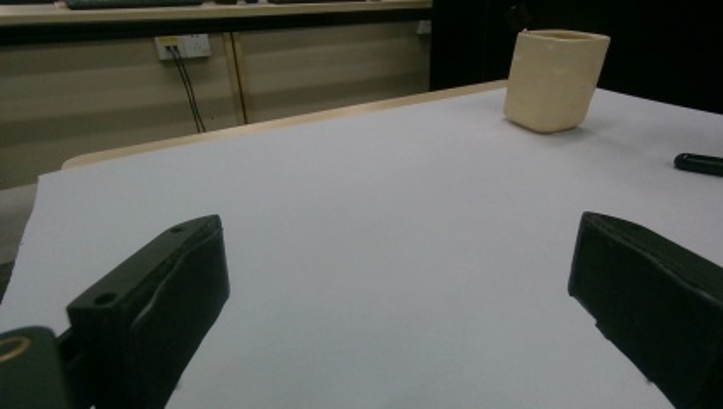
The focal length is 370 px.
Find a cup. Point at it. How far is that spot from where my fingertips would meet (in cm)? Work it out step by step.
Where the fingertips would meet: pixel (393, 229), depth ~ 11.4 cm
Cup: pixel (558, 58), depth ~ 40.7 cm
Ahead = object depth - fingertip depth = 40.7 - 11.4 = 29.3 cm
Right of the fingertips ~ 20.8 cm
Down from the fingertips ~ -16.9 cm
Total distance = sqrt(ahead**2 + right**2 + down**2) = sqrt(29.3**2 + 20.8**2 + (-16.9)**2) = 39.7 cm
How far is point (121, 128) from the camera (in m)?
1.275
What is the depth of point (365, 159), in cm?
39.4
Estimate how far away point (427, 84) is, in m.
1.919
